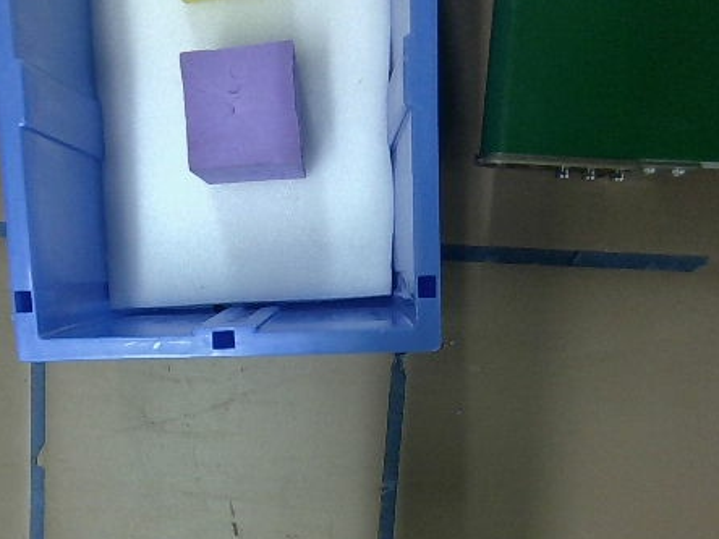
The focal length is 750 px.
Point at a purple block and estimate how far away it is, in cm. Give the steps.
Position in the image: (238, 88)
Edges: (186, 118), (296, 109)
Apparent size = √((296 − 186)² + (118 − 109)²) = 110 px
Actual size ≈ 5.7 cm
Depth = focal length × actual size ÷ apparent size = 750 × 5.7 ÷ 110 = 38.9 cm
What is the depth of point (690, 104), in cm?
38.7
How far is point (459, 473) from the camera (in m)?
0.50
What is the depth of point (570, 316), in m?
0.48
